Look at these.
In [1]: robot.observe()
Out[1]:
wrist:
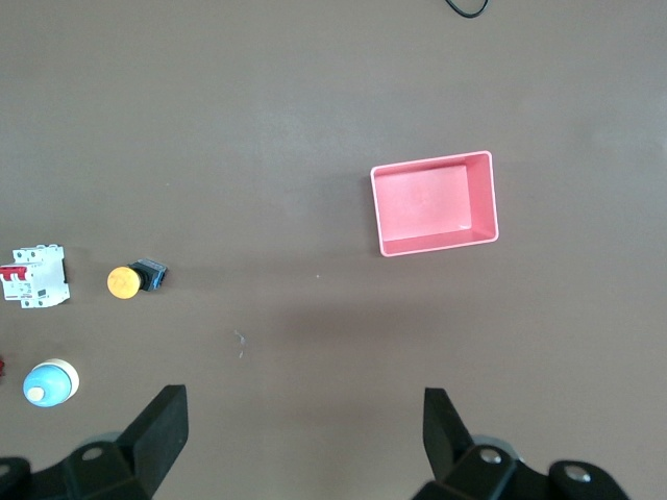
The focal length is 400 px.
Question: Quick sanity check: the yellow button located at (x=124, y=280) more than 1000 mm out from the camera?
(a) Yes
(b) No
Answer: (b)

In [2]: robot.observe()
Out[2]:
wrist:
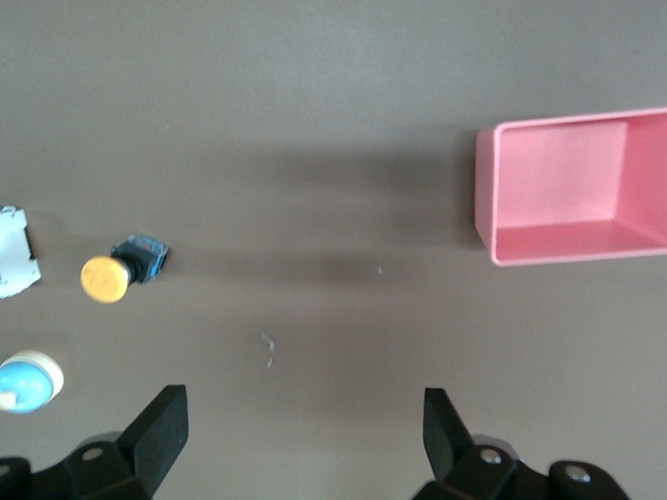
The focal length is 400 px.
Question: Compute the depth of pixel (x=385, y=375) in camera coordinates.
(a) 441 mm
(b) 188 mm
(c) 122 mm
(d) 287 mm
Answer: (a)

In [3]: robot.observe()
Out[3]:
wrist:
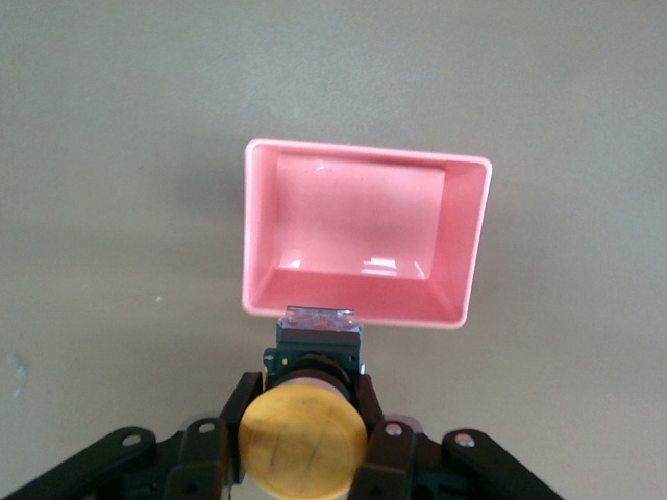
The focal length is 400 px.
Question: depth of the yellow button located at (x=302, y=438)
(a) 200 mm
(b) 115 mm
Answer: (b)

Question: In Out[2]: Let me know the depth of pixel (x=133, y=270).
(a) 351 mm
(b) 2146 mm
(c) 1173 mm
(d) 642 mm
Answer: (a)

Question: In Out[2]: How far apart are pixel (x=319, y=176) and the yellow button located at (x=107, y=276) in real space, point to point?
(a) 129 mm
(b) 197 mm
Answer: (b)

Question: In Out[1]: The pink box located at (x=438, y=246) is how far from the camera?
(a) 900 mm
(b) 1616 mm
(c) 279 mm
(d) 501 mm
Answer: (d)

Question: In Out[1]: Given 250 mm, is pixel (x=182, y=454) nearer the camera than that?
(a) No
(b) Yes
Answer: (a)

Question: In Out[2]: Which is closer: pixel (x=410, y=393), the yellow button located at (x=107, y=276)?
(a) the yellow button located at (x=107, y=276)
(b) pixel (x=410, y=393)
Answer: (a)

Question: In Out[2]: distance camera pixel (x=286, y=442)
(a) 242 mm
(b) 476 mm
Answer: (b)

